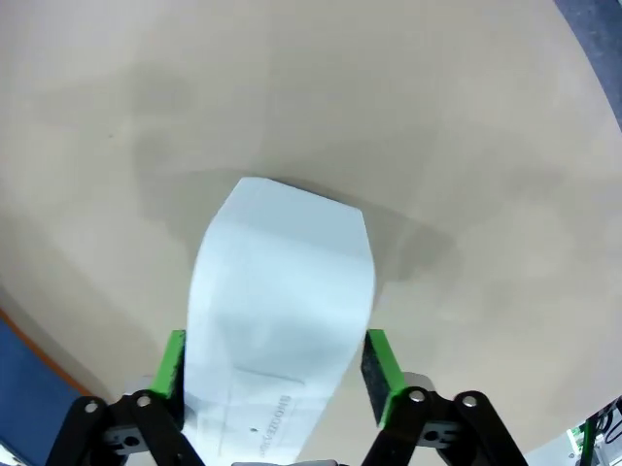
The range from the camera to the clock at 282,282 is 86 millimeters.
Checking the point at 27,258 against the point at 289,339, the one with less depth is the point at 289,339.
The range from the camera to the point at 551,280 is 153 millimeters.
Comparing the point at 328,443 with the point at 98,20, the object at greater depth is the point at 328,443.
